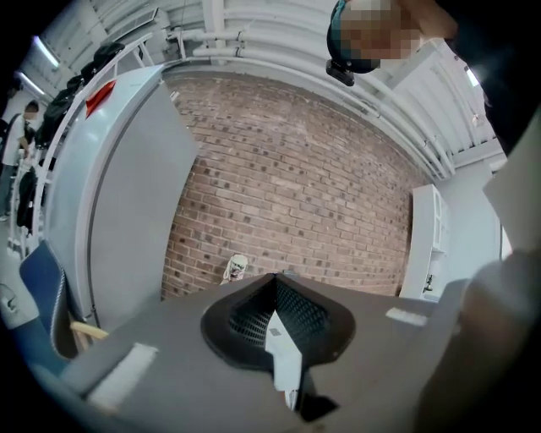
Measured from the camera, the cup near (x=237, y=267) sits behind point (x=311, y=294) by 54.1 centimetres.
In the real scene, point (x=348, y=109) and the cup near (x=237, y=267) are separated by 172.3 centimetres, point to point.
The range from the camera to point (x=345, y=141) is 92.4 centimetres.
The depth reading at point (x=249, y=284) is 8.9 centimetres.
